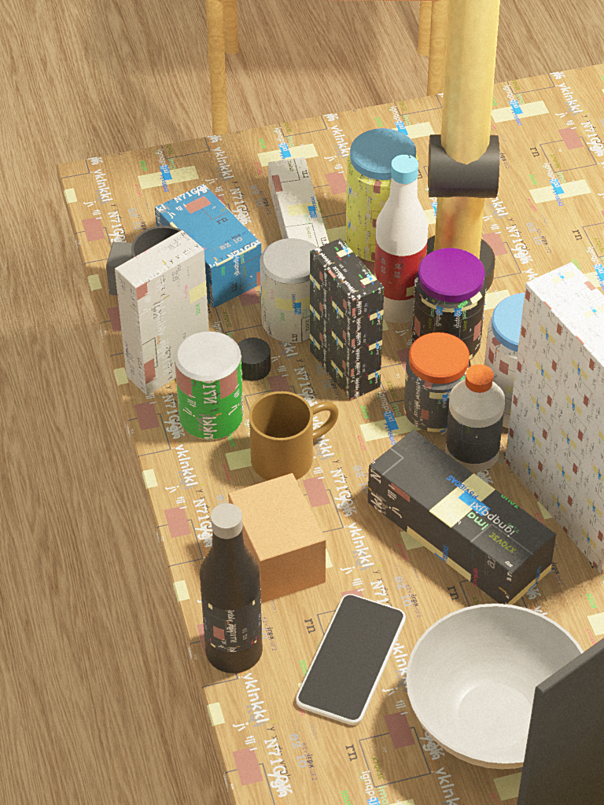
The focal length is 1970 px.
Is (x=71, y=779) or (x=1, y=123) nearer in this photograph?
(x=71, y=779)

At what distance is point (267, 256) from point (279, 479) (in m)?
0.306

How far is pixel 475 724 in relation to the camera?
199.8cm

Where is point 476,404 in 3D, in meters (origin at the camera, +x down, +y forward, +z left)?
(0.002, 2.141, -0.189)

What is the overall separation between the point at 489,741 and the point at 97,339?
5.111 feet

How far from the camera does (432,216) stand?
8.147ft

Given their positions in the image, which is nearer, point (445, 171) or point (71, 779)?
point (445, 171)

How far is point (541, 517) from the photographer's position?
2.174 m

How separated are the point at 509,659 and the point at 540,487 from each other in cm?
22.3

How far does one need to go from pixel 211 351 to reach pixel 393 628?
1.223ft

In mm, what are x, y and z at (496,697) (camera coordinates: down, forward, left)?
(303, 2019, -200)

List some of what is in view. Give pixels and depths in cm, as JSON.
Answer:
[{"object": "bottle", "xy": [475, 420], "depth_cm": 214.7}]

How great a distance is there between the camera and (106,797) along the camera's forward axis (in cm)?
280.2

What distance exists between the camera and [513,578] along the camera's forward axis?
6.737 feet

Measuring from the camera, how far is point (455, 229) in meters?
2.316

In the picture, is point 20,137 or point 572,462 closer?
point 572,462

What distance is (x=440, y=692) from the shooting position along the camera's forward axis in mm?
2011

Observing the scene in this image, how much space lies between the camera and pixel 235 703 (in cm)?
202.0
